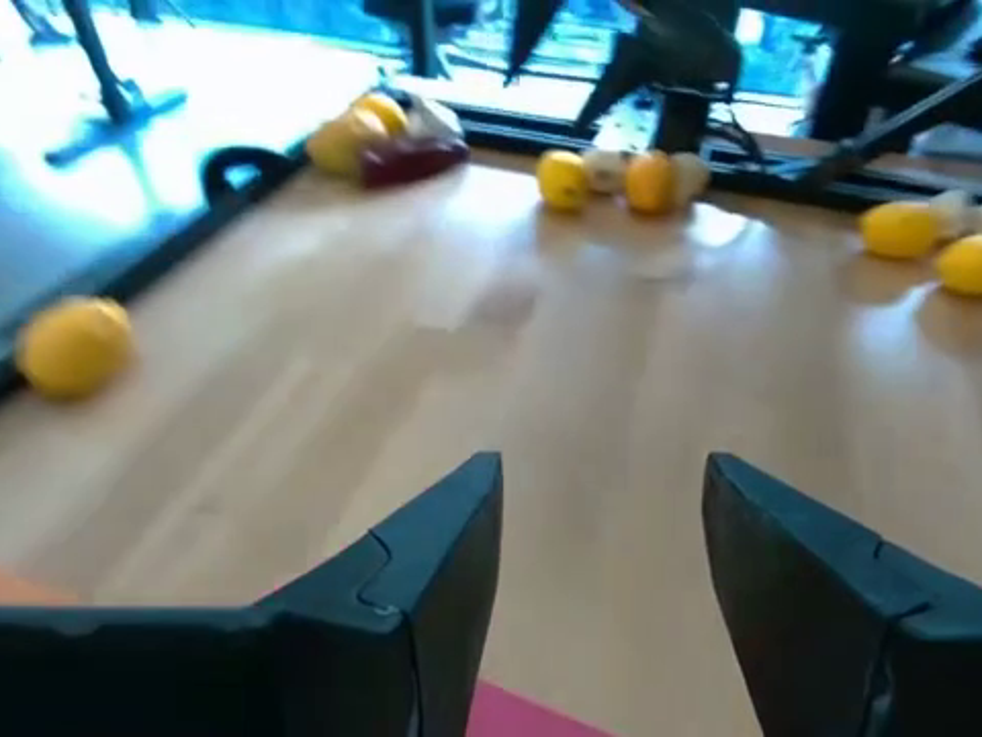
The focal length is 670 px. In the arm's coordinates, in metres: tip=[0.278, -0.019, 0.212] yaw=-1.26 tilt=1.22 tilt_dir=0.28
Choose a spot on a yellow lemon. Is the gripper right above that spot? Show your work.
Yellow lemon: at (74, 340)
Where the gripper would land: below the picture
Error right in the picture ~ -0.292 m
Error up in the picture ~ 0.256 m
Picture right, in the arm's axes = (cos(yaw), sin(yaw)) = (cos(-1.26), sin(-1.26)) = (0.306, -0.952)
Picture up, in the arm's axes = (-sin(yaw), cos(yaw)) = (0.952, 0.306)
Move = error right * picture right + error up * picture up = -0.292 * (0.306, -0.952) + 0.256 * (0.952, 0.306) = (0.154, 0.356) m
Goal = tip + move = (0.278, -0.019) + (0.154, 0.356) = (0.432, 0.337) m
Length of the move = sqrt(0.154**2 + 0.356**2) = 0.388 m
Lined up (within 0.02 m)? 0.388 >= 0.02, so no
